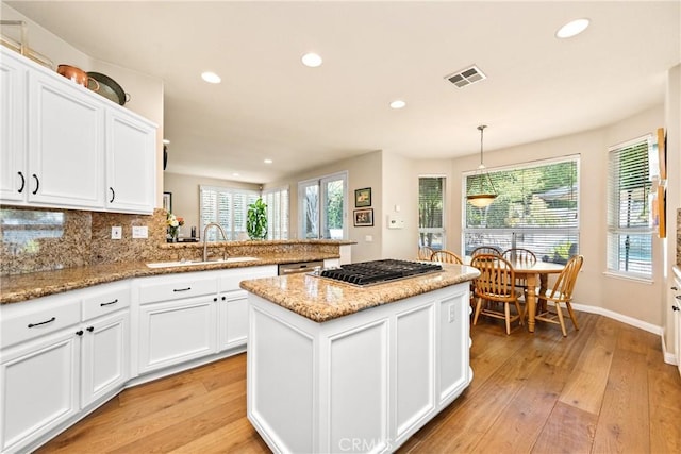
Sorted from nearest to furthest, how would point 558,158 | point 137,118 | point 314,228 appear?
point 137,118, point 558,158, point 314,228

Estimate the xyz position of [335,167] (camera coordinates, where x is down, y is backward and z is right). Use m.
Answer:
(-1.22, -5.69, -0.10)

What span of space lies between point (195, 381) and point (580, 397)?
280 centimetres

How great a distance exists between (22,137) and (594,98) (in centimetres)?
462

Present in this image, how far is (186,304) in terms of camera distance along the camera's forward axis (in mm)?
2215

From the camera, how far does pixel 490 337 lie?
3004 mm

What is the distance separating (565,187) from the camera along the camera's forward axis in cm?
409

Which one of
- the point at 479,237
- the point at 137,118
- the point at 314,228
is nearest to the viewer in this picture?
the point at 137,118

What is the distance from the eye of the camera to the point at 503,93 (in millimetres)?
2721

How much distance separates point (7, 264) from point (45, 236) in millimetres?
253

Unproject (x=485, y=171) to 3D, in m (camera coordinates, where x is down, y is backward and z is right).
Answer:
(-0.97, -4.88, 2.55)

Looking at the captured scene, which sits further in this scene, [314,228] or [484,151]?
[314,228]

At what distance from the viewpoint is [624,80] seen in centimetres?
250

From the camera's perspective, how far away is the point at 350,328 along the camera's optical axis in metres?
1.18

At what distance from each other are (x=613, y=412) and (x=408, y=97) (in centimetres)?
294

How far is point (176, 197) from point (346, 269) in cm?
670

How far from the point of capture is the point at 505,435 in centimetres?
159

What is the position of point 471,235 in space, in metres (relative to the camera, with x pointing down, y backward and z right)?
(0.16, -5.12, 2.42)

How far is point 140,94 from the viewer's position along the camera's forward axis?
2477mm

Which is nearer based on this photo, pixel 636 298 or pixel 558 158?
pixel 636 298

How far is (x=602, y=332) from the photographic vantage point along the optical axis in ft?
10.3

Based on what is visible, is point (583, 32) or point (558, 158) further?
point (558, 158)

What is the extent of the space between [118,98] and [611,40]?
368 cm
